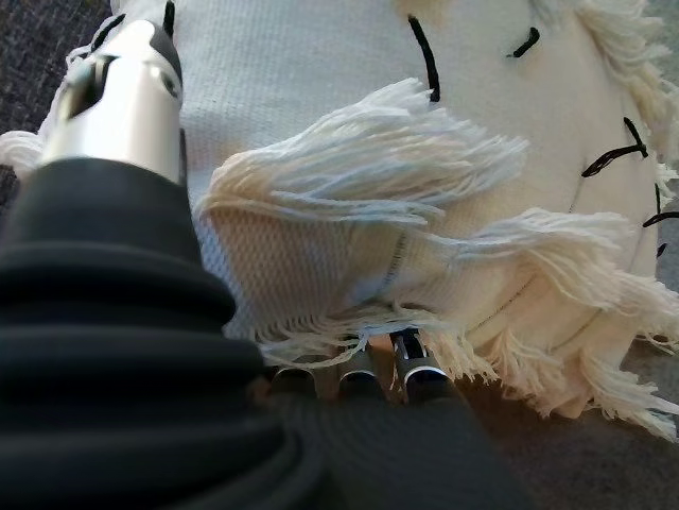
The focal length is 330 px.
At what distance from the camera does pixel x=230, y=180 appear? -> 3.5 in.
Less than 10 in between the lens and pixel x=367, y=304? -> Yes.
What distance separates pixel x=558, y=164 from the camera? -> 5.6 in.
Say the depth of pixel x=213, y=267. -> 3.7 in.
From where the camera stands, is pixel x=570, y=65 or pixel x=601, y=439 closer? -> Pixel x=570, y=65.
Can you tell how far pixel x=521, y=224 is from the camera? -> 4.9 in.
